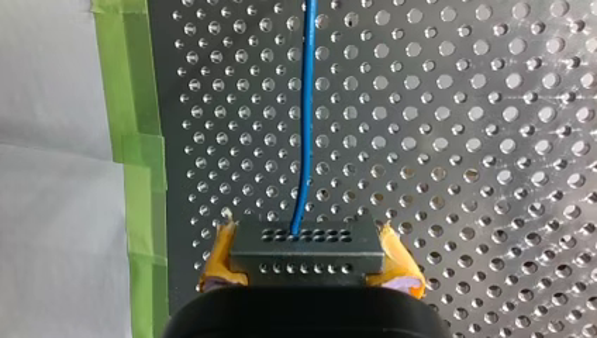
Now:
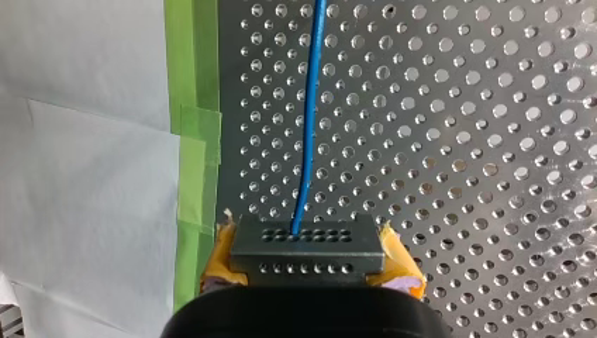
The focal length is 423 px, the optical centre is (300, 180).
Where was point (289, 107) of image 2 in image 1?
[232, 126]
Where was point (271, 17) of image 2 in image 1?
[204, 35]
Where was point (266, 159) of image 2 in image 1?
[214, 181]
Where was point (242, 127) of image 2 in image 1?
[187, 150]
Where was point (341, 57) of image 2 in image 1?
[279, 70]
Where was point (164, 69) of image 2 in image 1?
[101, 96]
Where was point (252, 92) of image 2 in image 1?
[193, 112]
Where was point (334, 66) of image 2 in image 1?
[273, 81]
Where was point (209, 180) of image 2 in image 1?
[157, 208]
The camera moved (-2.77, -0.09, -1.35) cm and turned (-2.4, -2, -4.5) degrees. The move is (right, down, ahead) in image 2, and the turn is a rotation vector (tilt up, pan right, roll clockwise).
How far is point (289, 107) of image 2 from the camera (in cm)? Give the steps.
In image 1: (232, 126)
Lens distortion: small
With the camera's turn undone = (232, 126) rotated by (2.4, 2, 4.5) degrees = (252, 104)
Shift in x = 252 - 289 = -37 px
Pixels from centre = 252 - 300 = -48 px
Depth = (focal length * move right - pixels from centre * move ahead) / shift = (423 * (-2.77) - (-48) * (-1.35)) / (-37) = (-1171.71 - 64.8) / (-37) = -1236.51 / (-37) = 33.4 cm
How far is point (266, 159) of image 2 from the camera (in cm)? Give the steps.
In image 1: (214, 181)
Lens distortion: small
With the camera's turn undone = (214, 181) rotated by (2.4, 2, 4.5) degrees = (230, 157)
Shift in x = 230 - 266 = -36 px
Pixels from centre = 230 - 300 = -70 px
Depth = (focal length * move right - pixels from centre * move ahead) / shift = (423 * (-2.77) - (-70) * (-1.35)) / (-36) = (-1171.71 - 94.5) / (-36) = -1266.21 / (-36) = 35.2 cm
